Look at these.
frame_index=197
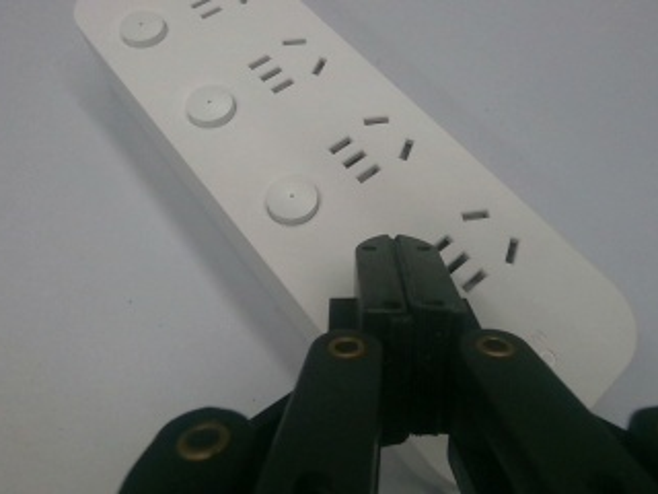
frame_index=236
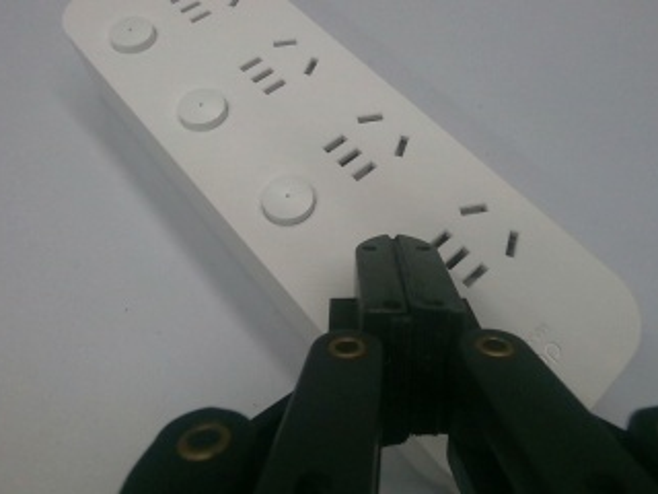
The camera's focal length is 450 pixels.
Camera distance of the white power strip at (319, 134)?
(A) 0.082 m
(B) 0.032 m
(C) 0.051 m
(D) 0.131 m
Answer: D
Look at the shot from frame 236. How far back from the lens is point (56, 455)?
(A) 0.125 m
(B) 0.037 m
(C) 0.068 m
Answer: A
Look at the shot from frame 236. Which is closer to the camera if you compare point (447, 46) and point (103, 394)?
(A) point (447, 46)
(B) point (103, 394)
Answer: B
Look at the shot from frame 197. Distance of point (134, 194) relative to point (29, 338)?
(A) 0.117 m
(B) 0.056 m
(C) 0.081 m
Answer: B
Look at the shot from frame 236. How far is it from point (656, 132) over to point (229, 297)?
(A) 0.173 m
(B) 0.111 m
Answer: A
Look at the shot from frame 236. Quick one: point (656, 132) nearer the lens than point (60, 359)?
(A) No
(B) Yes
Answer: A
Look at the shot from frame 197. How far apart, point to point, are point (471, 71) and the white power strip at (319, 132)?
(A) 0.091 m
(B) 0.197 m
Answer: A
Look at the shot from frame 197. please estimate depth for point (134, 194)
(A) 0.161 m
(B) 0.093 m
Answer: A
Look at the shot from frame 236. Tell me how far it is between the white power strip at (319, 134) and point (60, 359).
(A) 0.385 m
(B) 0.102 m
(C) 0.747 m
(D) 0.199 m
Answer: B
